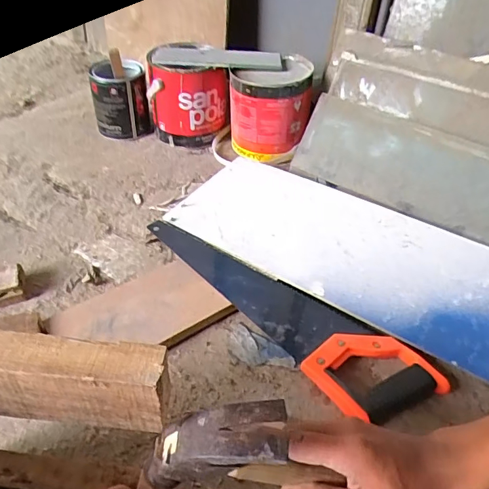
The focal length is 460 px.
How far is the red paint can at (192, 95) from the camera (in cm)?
87.2
